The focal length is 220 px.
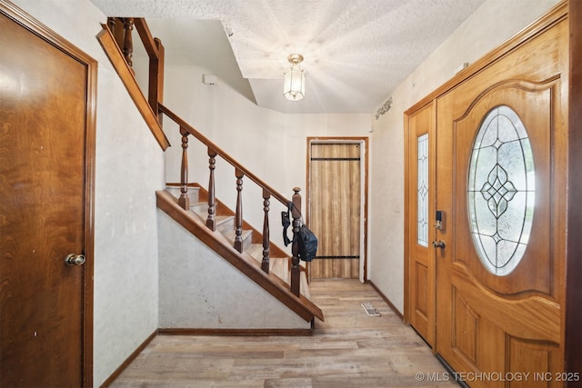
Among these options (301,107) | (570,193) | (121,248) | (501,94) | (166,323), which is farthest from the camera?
(301,107)

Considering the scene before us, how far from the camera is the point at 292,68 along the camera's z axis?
193 centimetres

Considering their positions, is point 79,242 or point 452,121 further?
point 452,121

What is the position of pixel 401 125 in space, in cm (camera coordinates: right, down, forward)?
(112, -69, 224)

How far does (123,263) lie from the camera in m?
1.51

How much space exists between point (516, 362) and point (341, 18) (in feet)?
7.07

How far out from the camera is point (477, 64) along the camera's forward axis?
4.22 feet

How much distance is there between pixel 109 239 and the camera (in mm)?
1403

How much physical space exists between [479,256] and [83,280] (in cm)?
228

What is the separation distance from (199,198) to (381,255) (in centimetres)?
245

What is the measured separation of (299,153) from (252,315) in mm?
2059

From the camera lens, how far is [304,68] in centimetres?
202

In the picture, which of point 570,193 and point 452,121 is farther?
point 452,121

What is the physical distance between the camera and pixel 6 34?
2.89 feet

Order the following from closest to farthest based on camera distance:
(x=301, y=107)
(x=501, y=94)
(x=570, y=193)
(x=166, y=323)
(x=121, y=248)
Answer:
(x=570, y=193), (x=501, y=94), (x=121, y=248), (x=166, y=323), (x=301, y=107)

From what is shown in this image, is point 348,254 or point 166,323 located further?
point 348,254

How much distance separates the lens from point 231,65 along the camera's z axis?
2.82 metres

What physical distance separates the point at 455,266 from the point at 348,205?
178 cm

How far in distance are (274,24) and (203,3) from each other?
17.6 inches

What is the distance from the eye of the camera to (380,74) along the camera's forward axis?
2080 mm

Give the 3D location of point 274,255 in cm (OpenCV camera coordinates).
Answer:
(-23, 84, 300)

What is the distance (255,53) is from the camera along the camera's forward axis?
1.80 m

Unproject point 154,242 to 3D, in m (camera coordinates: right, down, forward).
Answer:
(-1.14, 0.40, 1.84)
